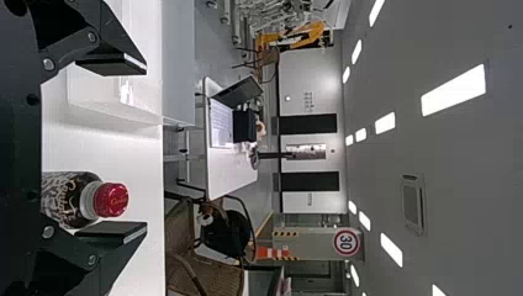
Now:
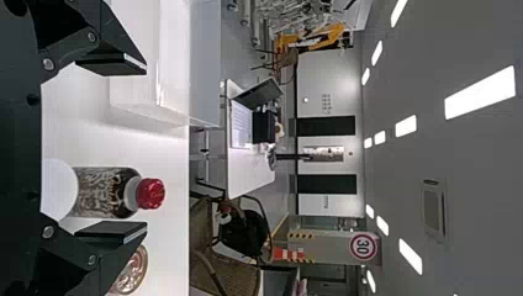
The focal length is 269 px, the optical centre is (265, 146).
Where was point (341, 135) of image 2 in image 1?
[323, 132]
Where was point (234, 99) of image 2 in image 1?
[213, 97]
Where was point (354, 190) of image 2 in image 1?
[337, 187]
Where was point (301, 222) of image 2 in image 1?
[285, 220]
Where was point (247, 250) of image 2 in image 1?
[230, 251]
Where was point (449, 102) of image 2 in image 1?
[425, 100]
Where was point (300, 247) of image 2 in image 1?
[285, 245]
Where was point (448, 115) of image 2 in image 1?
[425, 112]
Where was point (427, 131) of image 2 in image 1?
[405, 128]
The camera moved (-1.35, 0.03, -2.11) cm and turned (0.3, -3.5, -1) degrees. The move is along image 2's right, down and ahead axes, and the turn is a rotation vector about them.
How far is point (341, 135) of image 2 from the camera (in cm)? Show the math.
In image 1: (323, 132)
Lens distortion: small
Corrected for the turn = (323, 132) rotated by (-0.3, 3.5, 1) degrees = (341, 134)
Parallax in y = 134 - 135 = -1 px, too small to triangulate
Depth: about 680.2 cm
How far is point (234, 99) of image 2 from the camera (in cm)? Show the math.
In image 1: (213, 97)
Lens distortion: small
Corrected for the turn = (213, 97) rotated by (-0.3, 3.5, 1) degrees = (231, 98)
Parallax in x = 231 - 234 = -3 px, too small to triangulate
Depth: about 134.5 cm
